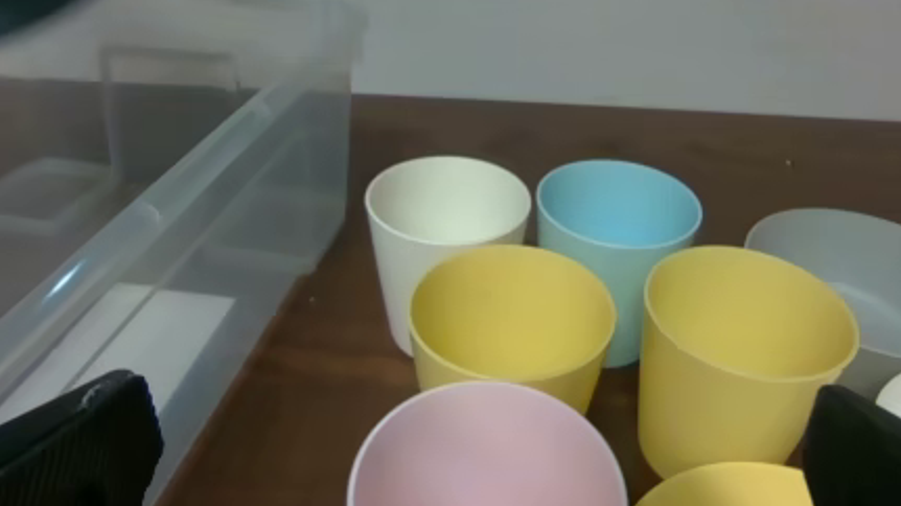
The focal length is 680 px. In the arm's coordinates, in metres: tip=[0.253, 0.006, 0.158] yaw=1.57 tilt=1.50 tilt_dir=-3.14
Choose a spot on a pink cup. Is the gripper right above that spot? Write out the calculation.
Pink cup: at (488, 484)
Spot straight below the gripper: below the picture
Offset right in the picture ≈ 0.003 m
Offset up in the picture ≈ 0.087 m
Picture right, in the arm's axes = (cos(yaw), sin(yaw)) = (cos(1.57), sin(1.57)) = (0.001, 1.000)
Picture up, in the arm's axes = (-sin(yaw), cos(yaw)) = (-1.000, 0.001)
Move = offset right * picture right + offset up * picture up = 0.003 * (0.001, 1.000) + 0.087 * (-1.000, 0.001) = (-0.087, 0.003) m
Goal = tip + move = (0.253, 0.006) + (-0.087, 0.003) = (0.166, 0.009) m
Distance to move = sqrt((-0.087)^2 + 0.003^2) = 0.087 m
Lined up (within 0.02 m)? 0.087 >= 0.02, so no
